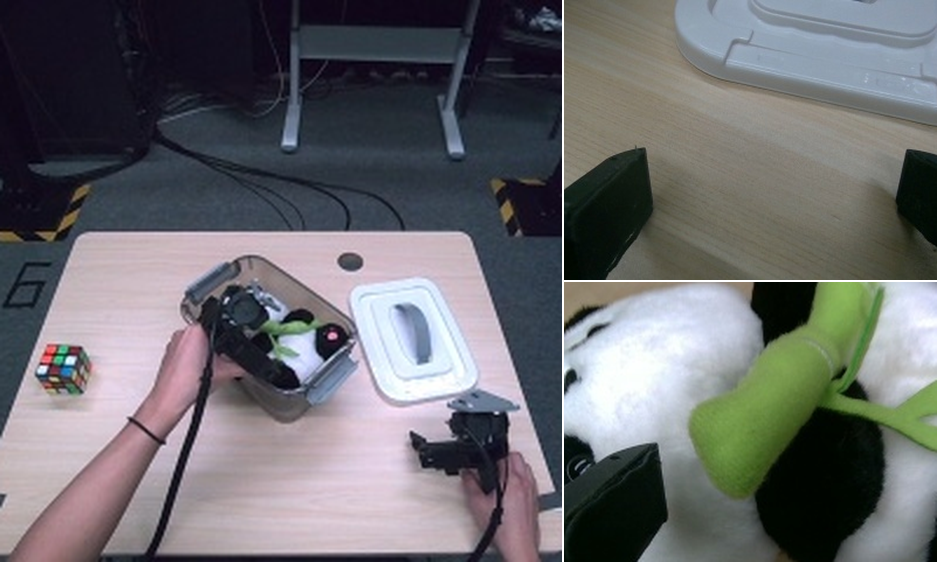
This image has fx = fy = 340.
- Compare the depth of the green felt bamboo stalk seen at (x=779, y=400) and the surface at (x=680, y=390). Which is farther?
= surface at (x=680, y=390)
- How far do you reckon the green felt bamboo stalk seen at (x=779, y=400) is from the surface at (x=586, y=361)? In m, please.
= 0.070
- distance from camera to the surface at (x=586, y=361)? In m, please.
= 0.113
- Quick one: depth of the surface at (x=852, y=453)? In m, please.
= 0.093
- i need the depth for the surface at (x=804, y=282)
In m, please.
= 0.122
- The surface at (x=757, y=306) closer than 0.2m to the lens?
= yep
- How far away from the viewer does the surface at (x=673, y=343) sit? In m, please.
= 0.106
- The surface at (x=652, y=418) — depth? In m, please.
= 0.099
